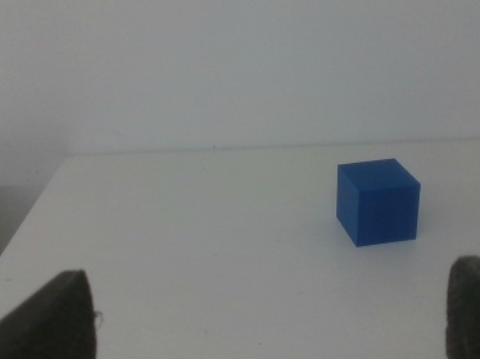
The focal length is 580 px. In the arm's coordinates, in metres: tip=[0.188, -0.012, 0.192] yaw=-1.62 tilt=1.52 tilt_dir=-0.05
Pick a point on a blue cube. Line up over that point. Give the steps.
Blue cube: at (377, 201)
Spot straight below the gripper: below the picture
Gap right in the picture ≈ 0.089 m
Gap up in the picture ≈ 0.299 m
Picture right, in the arm's axes = (cos(yaw), sin(yaw)) = (cos(-1.62), sin(-1.62)) = (-0.049, -0.999)
Picture up, in the arm's axes = (-sin(yaw), cos(yaw)) = (0.999, -0.049)
Move = gap right × picture right + gap up × picture up = 0.089 × (-0.049, -0.999) + 0.299 × (0.999, -0.049) = (0.294, -0.104) m
Target = tip + move = (0.188, -0.012) + (0.294, -0.104) = (0.482, -0.116) m
Length of the move = √(0.294² + (-0.104)²) = 0.312 m
Lined up to begin with (within 0.02 m)? 0.312 ≥ 0.02, so no
